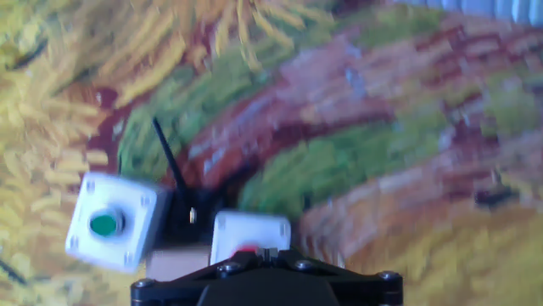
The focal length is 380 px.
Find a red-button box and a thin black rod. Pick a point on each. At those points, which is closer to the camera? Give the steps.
Red-button box: pixel (250, 234), depth ≈ 35.5 cm
Thin black rod: pixel (165, 149), depth ≈ 42.3 cm
Comparison: 35.5 < 42.3
Answer: red-button box
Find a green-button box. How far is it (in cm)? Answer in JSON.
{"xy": [111, 223], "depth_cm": 34.1}
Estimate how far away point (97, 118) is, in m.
0.429
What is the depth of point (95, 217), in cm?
34.0
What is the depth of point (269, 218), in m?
0.363
